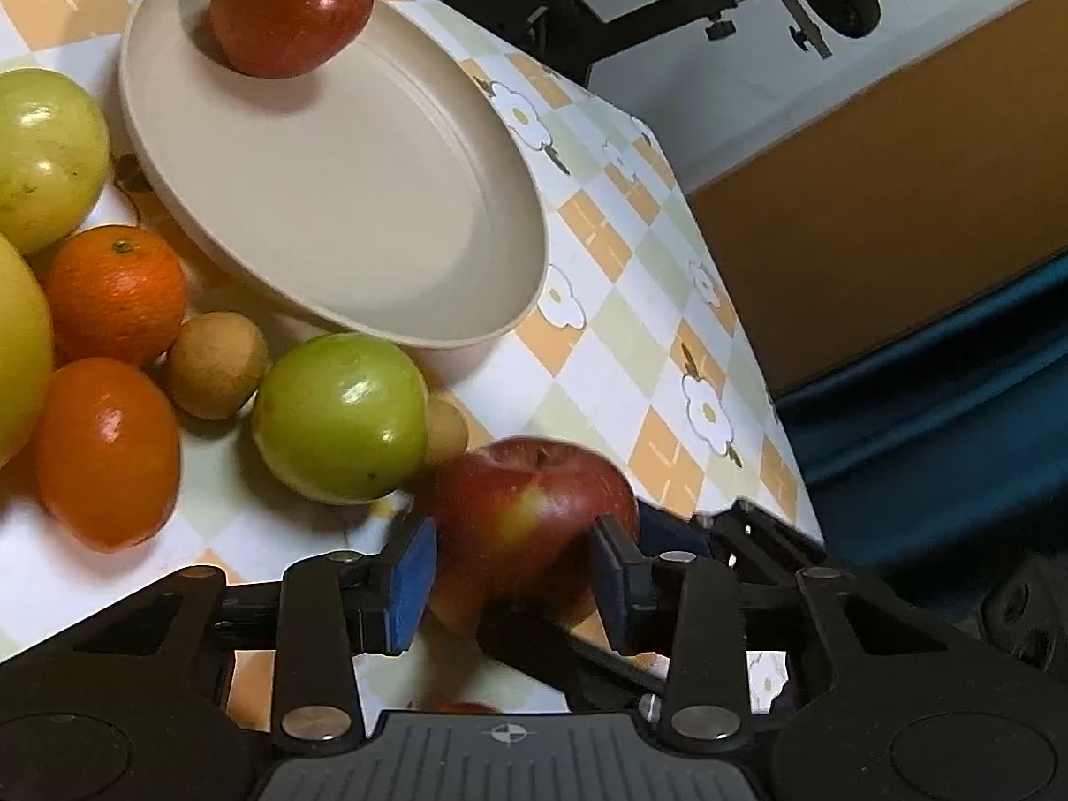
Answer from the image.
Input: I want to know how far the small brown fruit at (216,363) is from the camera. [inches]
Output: about 6.0 inches
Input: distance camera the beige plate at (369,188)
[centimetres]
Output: about 25.0 centimetres
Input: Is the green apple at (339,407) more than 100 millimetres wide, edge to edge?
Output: no
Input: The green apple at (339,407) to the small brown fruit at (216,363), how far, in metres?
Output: about 0.033 metres
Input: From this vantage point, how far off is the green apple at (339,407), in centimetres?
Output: about 15.3 centimetres
